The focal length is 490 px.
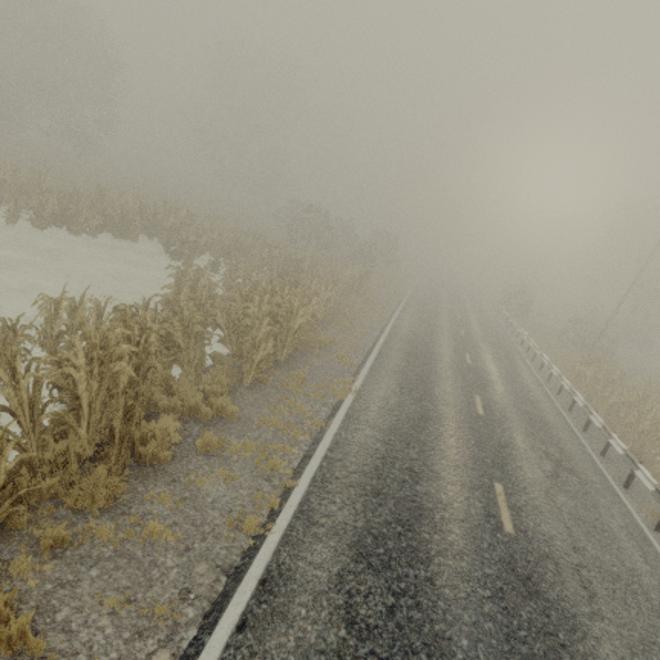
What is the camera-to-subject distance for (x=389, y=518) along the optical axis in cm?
768

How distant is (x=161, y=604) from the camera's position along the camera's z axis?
5.36 m

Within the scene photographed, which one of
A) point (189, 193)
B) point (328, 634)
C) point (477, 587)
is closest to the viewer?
point (328, 634)

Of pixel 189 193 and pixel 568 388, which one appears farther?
pixel 189 193

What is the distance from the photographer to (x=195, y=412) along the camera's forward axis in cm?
943

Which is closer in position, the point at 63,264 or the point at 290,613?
the point at 290,613

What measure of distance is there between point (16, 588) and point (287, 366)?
898cm

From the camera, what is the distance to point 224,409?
970 centimetres

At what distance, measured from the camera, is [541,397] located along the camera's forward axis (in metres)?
18.3

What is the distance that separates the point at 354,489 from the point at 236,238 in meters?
18.9

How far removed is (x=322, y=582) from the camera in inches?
237

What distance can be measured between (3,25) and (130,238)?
76.1 feet

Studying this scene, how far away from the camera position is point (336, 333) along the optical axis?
60.7 feet

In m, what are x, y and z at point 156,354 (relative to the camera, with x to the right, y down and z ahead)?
(-3.49, 0.52, 10.33)

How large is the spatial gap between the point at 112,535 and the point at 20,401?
2231 millimetres

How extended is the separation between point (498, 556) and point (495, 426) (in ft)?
20.2

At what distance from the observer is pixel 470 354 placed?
69.4ft

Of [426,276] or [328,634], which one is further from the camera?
[426,276]

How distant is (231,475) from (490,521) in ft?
15.0

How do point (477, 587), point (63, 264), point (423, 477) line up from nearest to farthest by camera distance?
point (477, 587) → point (423, 477) → point (63, 264)

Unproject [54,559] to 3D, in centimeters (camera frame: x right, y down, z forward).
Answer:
(-299, 253, 555)
